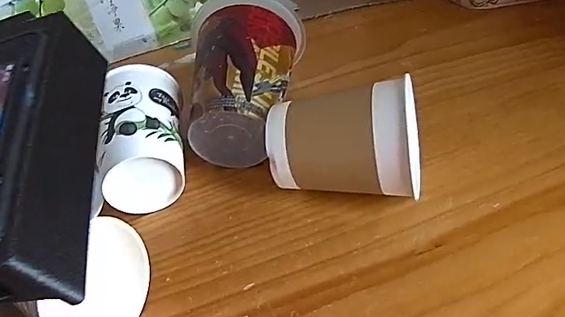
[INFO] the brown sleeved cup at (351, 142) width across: 6 centimetres.
